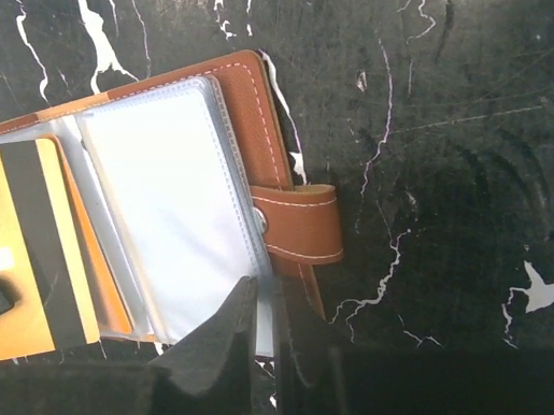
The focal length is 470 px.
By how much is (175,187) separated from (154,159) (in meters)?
0.011

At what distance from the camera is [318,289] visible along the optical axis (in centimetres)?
15.4

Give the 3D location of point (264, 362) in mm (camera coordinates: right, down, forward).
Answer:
(-5, 60, 179)

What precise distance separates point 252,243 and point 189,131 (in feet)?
0.128

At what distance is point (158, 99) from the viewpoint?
5.57 inches

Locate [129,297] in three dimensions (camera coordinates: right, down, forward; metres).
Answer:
(-0.058, 0.036, 0.183)

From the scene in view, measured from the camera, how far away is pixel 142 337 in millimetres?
192

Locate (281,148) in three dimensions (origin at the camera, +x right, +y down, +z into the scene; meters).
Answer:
(0.001, -0.017, 0.139)

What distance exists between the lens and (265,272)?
0.487ft

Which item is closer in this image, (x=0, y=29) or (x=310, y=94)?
(x=310, y=94)

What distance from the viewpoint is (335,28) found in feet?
0.404

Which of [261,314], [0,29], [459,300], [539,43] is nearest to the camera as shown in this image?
[539,43]

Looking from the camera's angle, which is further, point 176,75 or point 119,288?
point 119,288

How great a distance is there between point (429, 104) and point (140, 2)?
0.311 ft

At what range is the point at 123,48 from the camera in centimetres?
15.8

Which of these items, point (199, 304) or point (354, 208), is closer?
point (354, 208)

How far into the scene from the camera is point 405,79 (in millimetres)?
119

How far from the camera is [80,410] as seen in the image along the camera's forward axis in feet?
0.101

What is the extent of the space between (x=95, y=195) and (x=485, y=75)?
0.436 ft

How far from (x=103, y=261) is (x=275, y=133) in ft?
0.299

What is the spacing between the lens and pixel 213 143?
138mm

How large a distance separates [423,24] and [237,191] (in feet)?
0.220

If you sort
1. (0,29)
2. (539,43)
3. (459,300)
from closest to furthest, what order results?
(539,43), (459,300), (0,29)
